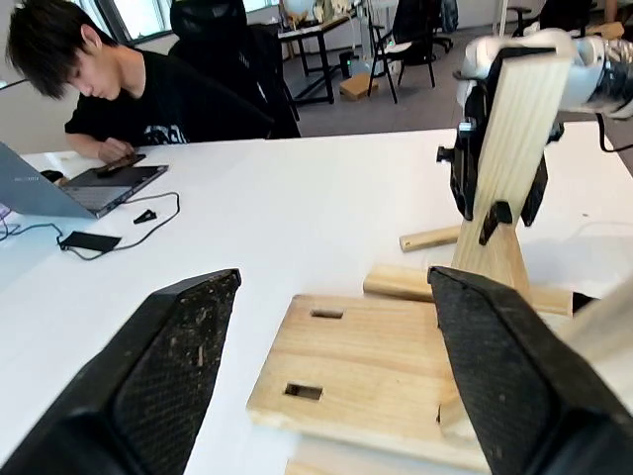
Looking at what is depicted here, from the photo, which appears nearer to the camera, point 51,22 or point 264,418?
point 264,418

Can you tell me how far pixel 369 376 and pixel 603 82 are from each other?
0.343 metres

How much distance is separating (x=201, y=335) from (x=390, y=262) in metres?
0.346

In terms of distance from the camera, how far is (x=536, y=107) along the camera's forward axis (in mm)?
202

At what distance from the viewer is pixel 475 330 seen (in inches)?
2.80

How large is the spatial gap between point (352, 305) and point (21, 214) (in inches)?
36.10

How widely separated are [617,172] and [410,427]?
0.511m

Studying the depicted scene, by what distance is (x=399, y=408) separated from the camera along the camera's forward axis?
0.249 meters

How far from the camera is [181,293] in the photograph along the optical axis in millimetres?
71

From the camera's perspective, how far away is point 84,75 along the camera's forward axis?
71.3cm

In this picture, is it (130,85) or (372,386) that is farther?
(130,85)

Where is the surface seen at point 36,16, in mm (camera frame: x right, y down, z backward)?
(-616, -513, -613)

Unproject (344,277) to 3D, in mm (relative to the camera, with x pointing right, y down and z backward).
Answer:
(27, 28, -400)

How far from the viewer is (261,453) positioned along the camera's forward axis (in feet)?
0.869

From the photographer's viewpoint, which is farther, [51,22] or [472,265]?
[51,22]

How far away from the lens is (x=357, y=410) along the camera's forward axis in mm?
254

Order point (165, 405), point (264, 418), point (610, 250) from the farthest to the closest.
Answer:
1. point (610, 250)
2. point (264, 418)
3. point (165, 405)

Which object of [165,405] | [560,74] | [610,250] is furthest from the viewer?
[610,250]

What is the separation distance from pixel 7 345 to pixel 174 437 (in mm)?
570

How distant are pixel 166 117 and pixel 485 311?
105.0cm

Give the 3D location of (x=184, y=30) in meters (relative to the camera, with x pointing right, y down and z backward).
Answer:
(-0.514, -0.830, -1.098)

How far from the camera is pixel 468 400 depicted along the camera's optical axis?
7.5cm

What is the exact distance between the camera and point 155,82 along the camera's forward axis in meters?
0.838
